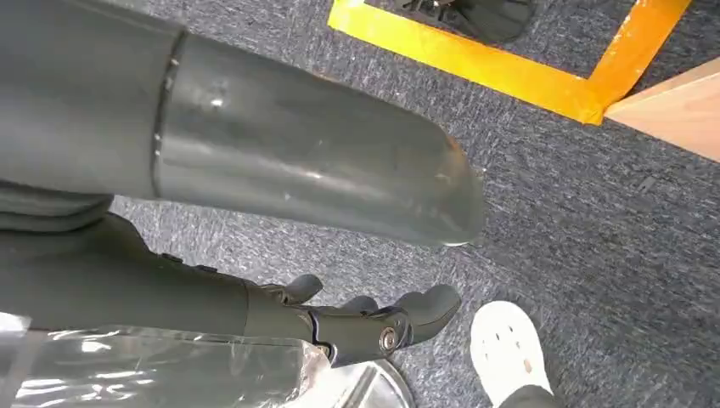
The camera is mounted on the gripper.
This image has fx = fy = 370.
Q1. Tell me how far into the scene the spot at <513, 345> sits, measured from the camera.
A1. 621 millimeters

Q2. Given 1000 millimeters, is the grey carpet at <585, 213> nearer the camera than that? Return a boolean.
A2. true

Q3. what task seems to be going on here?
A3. it's not clear, as the robot's hand is just held out over the floor without gripping anything visible.

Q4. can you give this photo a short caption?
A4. a black robot hand reaches out above a carpeted floor, with someone's shoe nearby.

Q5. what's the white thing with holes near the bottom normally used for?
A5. wearing on a foot

Q6. Looking at this photo, what's the depth of the spot at <106, 294>?
A6. 137 millimeters

